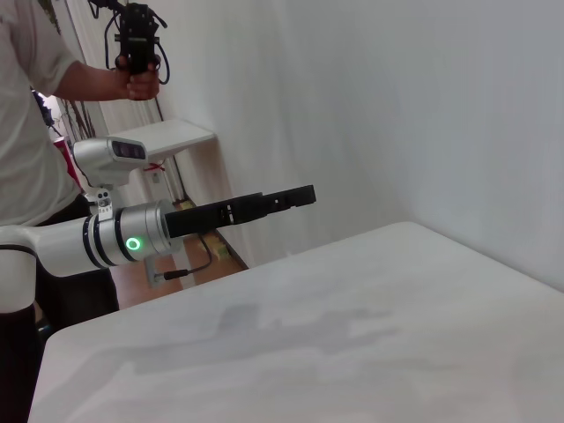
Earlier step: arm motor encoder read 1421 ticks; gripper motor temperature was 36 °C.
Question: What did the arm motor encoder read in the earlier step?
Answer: 1421 ticks

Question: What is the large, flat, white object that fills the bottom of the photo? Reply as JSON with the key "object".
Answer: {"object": "table"}

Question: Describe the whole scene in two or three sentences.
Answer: A white robot arm with a black gripper reaches in from the left over an empty white table. A person stands behind it at the left, holding a black device with cables. A plain pale wall fills the background on the right.

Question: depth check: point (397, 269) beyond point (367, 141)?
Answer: No

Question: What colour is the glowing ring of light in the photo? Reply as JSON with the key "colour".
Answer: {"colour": "green"}

